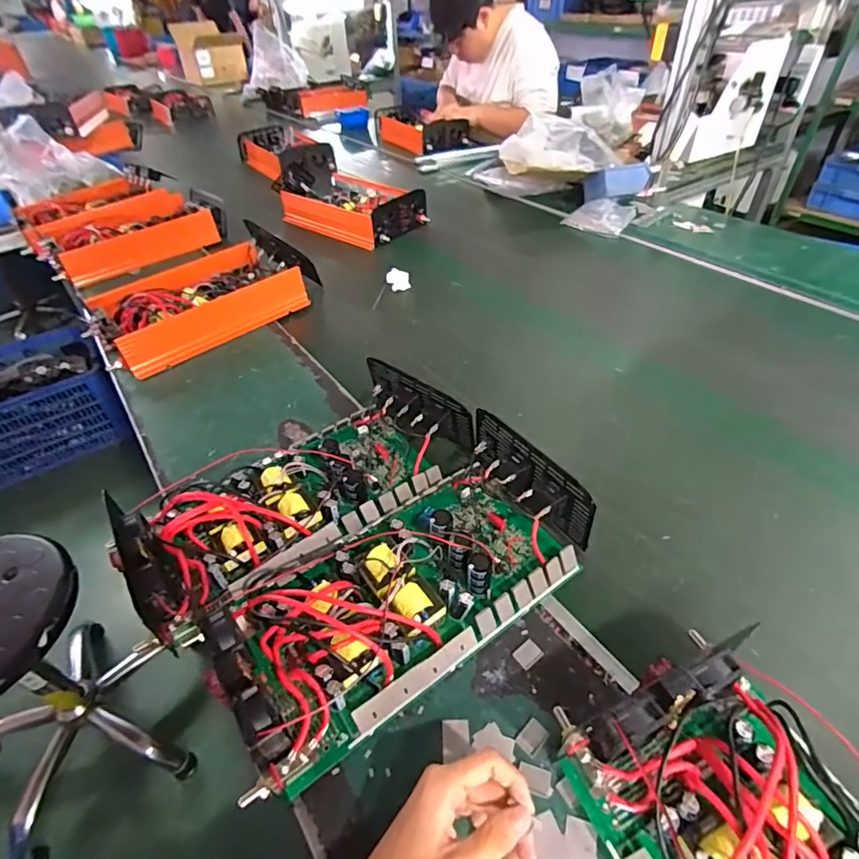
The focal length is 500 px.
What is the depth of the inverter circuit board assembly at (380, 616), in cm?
49.6
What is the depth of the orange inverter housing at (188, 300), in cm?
95.7
